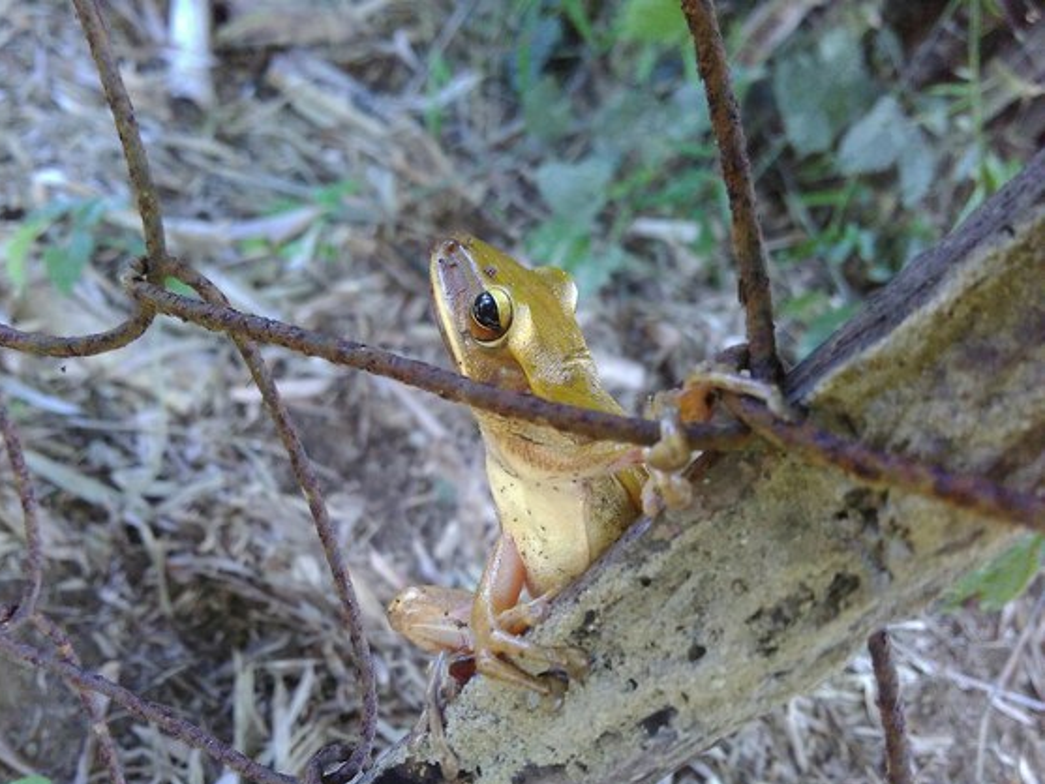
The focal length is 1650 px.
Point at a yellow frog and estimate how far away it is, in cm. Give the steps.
Location: (524, 464)
Edges: (520, 265), (524, 685)
Apparent size = √((524 − 520)² + (685 − 265)²) = 420 px
Physical size ≈ 6.0 cm
Distance from the camera = focal length × physical size ÷ apparent size = 1650 × 6.0 ÷ 420 = 23.6 cm
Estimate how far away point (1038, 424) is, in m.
0.16
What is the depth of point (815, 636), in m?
0.17
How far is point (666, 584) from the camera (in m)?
0.18
